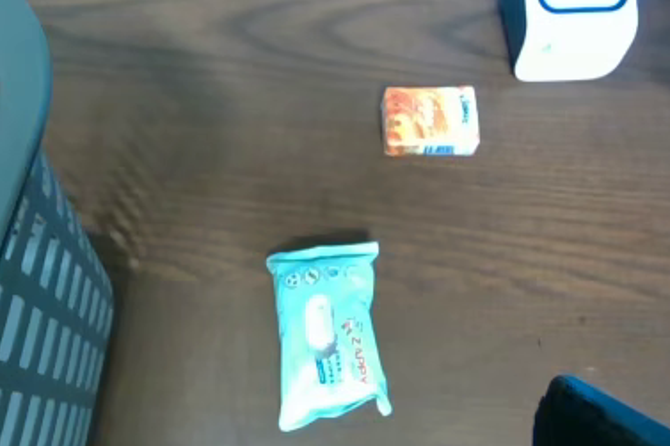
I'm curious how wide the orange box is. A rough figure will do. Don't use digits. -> seventy-five millimetres
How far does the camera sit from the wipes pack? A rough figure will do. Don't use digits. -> three hundred ninety-two millimetres
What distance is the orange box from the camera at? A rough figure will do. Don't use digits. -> four hundred seventy-six millimetres
